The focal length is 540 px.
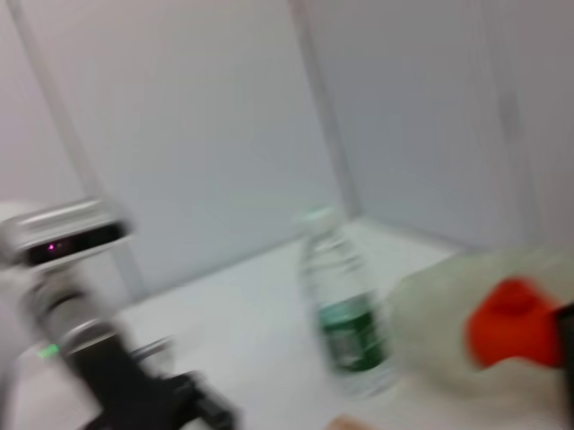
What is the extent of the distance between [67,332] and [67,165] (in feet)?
1.552

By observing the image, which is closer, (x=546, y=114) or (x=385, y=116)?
(x=546, y=114)

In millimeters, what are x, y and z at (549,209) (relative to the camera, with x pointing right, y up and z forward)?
(274, 8, 587)

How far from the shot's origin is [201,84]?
84.3 cm

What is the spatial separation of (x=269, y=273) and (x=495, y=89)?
416 mm

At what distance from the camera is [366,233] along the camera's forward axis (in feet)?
2.901

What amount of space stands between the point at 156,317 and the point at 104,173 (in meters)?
0.230

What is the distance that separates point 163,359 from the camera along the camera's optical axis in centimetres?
66.3

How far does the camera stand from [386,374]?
0.495 m

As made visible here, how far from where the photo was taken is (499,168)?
0.632 meters

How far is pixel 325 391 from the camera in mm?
520

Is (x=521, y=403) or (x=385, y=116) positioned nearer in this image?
(x=521, y=403)

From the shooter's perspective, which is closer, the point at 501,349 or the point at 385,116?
the point at 501,349

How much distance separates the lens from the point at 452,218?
2.457 ft

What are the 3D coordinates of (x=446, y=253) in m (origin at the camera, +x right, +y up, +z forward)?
(0.207, -0.050, 0.737)

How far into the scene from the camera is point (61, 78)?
30.22 inches

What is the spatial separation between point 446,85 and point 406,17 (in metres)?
0.100

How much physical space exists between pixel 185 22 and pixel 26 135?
280 millimetres

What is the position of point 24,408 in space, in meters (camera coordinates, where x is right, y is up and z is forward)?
(-0.313, -0.224, 0.640)

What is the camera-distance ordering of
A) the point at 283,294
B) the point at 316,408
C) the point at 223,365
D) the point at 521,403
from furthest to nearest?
the point at 283,294 → the point at 223,365 → the point at 316,408 → the point at 521,403

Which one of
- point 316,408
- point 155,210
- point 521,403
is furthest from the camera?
point 155,210

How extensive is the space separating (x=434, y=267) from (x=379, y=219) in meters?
0.348

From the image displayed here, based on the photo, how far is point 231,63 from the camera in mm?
854
